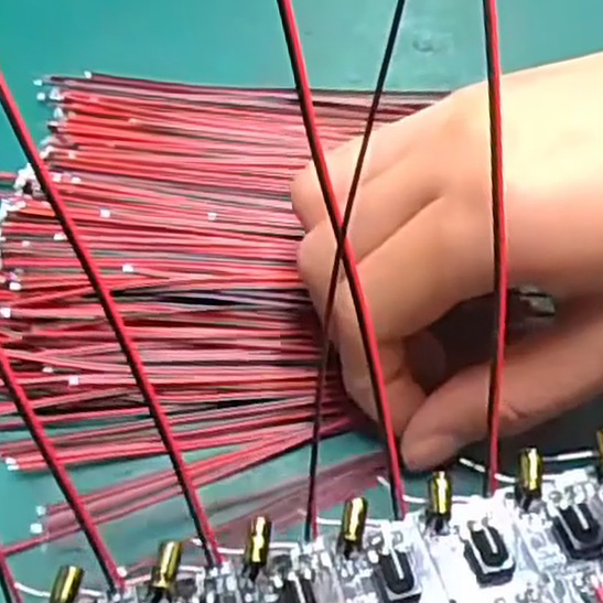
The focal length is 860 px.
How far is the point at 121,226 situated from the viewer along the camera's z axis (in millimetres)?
222

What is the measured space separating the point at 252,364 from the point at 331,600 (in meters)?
0.084

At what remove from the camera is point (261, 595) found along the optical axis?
0.449 feet

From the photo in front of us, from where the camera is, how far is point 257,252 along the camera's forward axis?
0.736 ft

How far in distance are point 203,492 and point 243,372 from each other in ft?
0.103

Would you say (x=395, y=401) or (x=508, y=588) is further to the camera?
(x=395, y=401)

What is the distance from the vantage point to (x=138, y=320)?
8.36 inches

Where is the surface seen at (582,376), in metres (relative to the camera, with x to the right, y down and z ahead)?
(0.059, 0.016, 0.182)

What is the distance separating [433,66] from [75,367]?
177 millimetres

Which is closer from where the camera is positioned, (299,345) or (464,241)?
(464,241)

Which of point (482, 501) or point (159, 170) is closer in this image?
point (482, 501)

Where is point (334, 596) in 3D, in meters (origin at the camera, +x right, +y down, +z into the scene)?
(0.005, 0.047, 0.137)

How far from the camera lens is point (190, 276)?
0.219 m

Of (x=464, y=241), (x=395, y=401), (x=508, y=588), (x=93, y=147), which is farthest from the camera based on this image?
(x=93, y=147)

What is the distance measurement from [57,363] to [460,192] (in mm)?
103

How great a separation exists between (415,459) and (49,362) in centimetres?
8.9

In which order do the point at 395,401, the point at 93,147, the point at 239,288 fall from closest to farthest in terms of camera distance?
1. the point at 395,401
2. the point at 239,288
3. the point at 93,147

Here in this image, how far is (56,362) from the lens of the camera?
20.4 cm

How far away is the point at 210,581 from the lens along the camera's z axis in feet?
0.455

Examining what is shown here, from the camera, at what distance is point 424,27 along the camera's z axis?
317 millimetres

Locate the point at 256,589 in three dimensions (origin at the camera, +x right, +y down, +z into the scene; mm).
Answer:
(-7, 46, 137)

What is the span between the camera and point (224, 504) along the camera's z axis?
19.5cm

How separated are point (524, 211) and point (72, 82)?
0.551 feet
